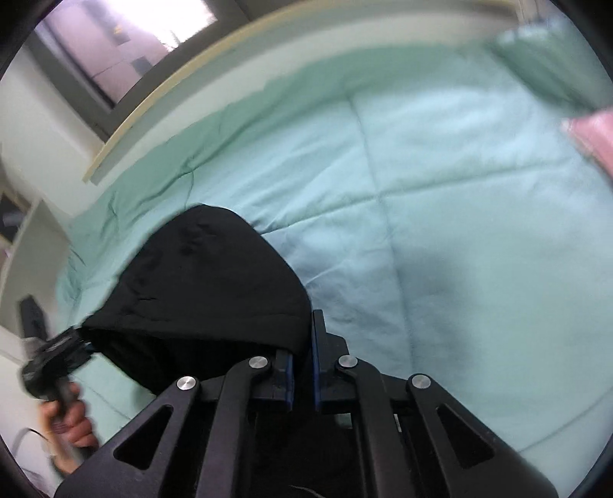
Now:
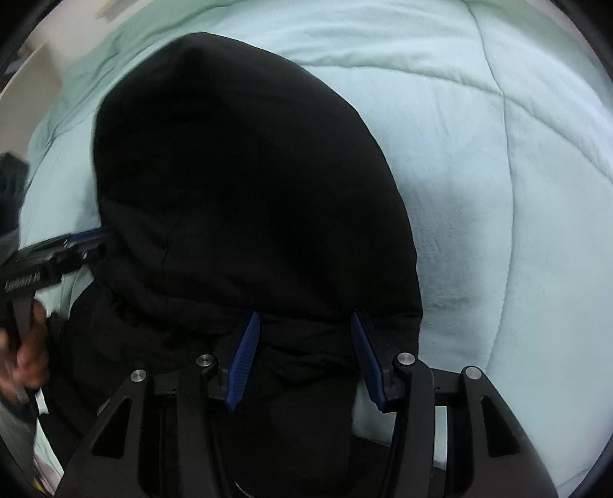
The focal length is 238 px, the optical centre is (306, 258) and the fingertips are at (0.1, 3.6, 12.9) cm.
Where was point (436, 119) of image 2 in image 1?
[337, 243]
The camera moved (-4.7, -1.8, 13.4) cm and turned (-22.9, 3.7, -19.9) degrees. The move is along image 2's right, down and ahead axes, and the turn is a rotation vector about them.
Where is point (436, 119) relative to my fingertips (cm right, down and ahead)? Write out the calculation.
Same point in image 1: (337, 243)
Lens distortion: too large to triangulate
Depth by eye ~ 12.7 cm
Right of the camera ~ 9.1 cm
Down from the camera ~ -9.8 cm
From the fingertips = (right, down, depth) - fingertips = (9.1, -9.8, 12.7) - (0.1, 3.6, 12.9) = (9.0, -13.4, -0.2) cm
If I closed now, would that point be between the fingertips? no
